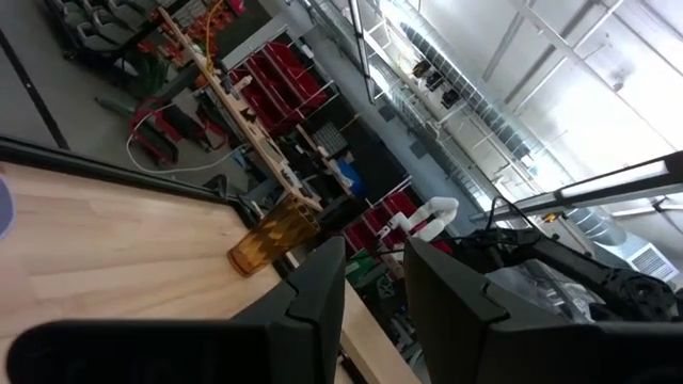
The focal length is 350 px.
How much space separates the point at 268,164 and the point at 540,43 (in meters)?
2.304

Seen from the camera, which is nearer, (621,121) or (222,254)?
(222,254)

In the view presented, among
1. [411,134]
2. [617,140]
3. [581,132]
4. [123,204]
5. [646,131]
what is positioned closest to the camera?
[123,204]

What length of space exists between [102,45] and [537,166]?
396.1 cm

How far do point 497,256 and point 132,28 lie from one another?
2.994 m

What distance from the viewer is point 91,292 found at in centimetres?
32.5

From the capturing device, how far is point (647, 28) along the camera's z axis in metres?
1.928

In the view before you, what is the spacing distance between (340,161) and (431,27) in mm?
1861

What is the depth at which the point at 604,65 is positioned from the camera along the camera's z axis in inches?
90.32

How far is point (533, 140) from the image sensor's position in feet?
11.073

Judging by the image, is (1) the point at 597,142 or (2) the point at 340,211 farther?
(2) the point at 340,211

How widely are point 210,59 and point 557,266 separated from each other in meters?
2.733

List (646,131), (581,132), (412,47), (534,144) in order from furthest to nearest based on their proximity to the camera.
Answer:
1. (412,47)
2. (534,144)
3. (581,132)
4. (646,131)

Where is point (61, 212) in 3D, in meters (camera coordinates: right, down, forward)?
(-0.296, 0.019, 0.358)

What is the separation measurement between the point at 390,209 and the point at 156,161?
2631 millimetres

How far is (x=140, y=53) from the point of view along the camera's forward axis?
2819mm

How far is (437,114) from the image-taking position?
4321 mm

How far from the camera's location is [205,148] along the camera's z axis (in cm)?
322.6

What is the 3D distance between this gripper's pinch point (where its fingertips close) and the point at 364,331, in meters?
0.409

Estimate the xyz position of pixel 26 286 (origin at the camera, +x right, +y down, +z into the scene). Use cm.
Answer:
(-25.9, 7.4, 27.8)

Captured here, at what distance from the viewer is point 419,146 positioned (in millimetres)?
4688

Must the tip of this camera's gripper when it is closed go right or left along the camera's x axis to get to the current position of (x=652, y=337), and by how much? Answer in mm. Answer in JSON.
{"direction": "right", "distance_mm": 22}

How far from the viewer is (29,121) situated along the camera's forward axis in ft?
5.617

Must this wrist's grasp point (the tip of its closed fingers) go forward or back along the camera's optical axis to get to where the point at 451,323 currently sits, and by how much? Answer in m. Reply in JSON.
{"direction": "back", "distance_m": 0.040}

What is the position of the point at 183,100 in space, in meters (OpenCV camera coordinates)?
(-1.364, -0.799, 2.913)

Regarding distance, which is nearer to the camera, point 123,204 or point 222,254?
point 123,204

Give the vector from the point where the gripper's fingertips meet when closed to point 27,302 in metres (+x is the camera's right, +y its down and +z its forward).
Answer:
(-0.261, 0.066, 0.161)
